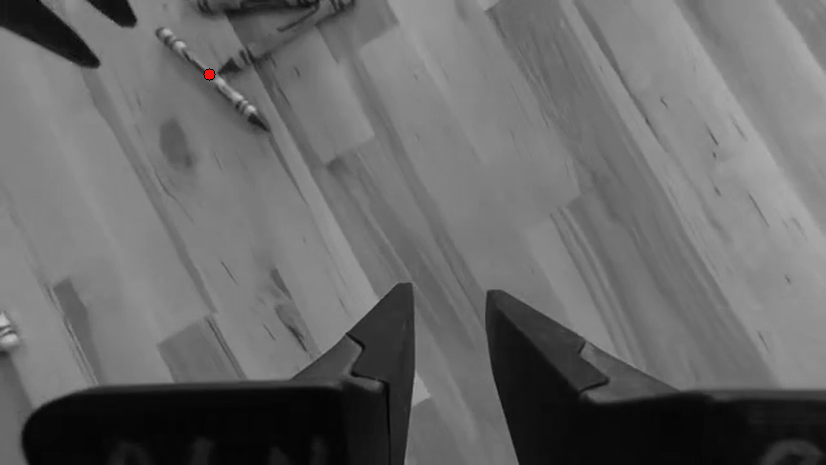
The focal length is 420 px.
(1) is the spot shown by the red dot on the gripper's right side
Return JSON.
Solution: {"estimate": false}
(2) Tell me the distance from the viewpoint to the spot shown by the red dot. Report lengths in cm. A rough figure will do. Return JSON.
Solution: {"estimate_cm": 24}
